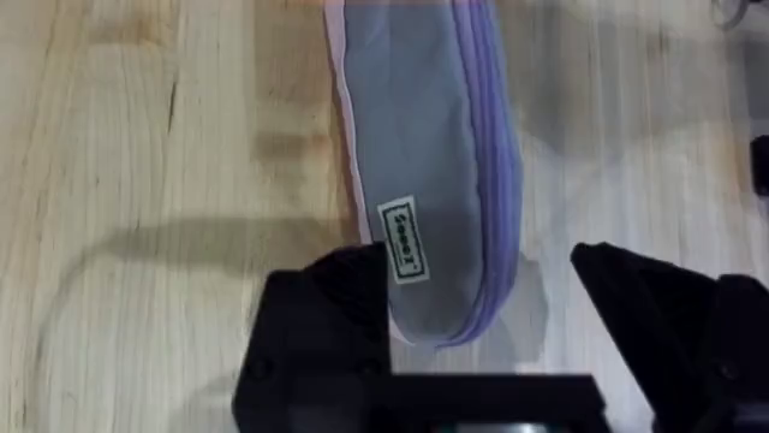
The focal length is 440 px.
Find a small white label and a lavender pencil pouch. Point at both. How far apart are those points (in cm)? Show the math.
Small white label: at (404, 241), depth ≈ 20.7 cm
Lavender pencil pouch: at (428, 156), depth ≈ 19.7 cm
Offset across the image ≈ 4.0 cm
Depth offset = 20.7 − 19.7 = 1.0 cm
Distance = √(offset across the image² + depth offset²) = √(4.0² + 1.0²) = 4.1 cm
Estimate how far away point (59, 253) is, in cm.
22.9
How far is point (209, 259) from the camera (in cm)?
24.4
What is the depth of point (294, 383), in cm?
10.4
